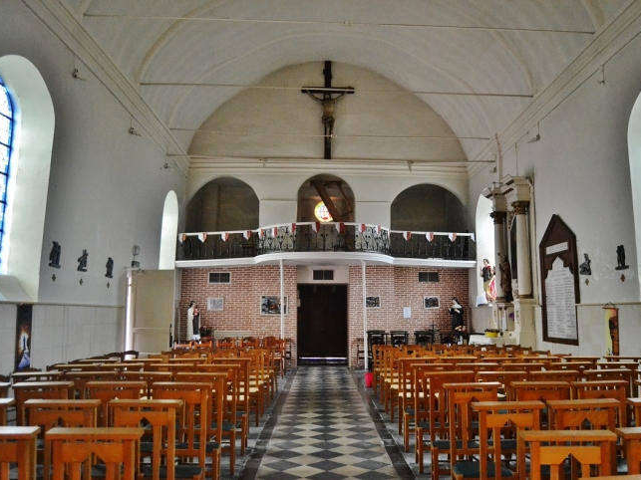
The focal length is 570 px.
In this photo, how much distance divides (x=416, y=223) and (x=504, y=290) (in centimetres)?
815

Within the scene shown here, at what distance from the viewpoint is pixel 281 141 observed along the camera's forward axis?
776 inches

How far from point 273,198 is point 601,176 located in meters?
11.5

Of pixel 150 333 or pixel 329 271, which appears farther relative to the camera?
pixel 329 271

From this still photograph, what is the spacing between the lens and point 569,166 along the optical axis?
11871 mm

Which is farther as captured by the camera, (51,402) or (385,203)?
(385,203)

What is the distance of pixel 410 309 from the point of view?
771 inches

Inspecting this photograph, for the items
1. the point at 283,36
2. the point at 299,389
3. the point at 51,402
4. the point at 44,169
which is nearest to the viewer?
the point at 51,402

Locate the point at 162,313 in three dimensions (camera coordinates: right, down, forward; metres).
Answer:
(-3.66, 1.70, 13.38)

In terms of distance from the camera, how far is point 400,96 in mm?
19674

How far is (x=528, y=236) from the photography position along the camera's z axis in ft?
46.1

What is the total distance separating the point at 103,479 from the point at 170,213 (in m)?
15.1

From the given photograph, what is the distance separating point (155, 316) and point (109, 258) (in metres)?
1.87

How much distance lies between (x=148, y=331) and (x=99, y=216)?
10.3 ft

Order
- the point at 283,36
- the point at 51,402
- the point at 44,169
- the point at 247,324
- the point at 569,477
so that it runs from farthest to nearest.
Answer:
the point at 247,324, the point at 283,36, the point at 44,169, the point at 569,477, the point at 51,402

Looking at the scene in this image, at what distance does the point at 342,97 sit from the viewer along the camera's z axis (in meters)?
19.5

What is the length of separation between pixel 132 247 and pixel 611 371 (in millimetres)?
11101

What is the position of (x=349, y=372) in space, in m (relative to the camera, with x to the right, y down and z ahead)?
(0.83, 3.79, 16.23)

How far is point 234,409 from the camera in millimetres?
6184

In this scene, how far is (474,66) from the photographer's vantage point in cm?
1488

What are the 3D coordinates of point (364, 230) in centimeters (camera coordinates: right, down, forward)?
(141, -30, 1822)

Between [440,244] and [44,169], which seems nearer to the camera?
[44,169]

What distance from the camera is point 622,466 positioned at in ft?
15.6
